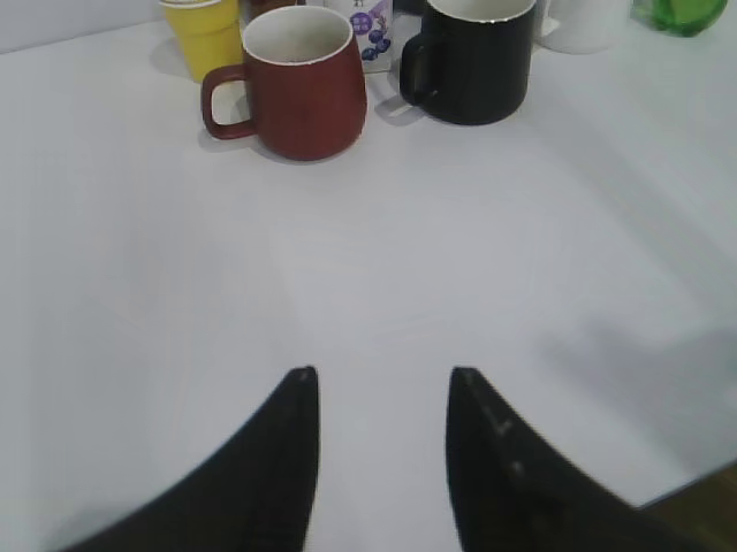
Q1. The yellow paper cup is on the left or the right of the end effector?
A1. left

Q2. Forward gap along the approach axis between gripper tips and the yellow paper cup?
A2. around 38.9 centimetres

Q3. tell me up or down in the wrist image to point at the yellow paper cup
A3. up

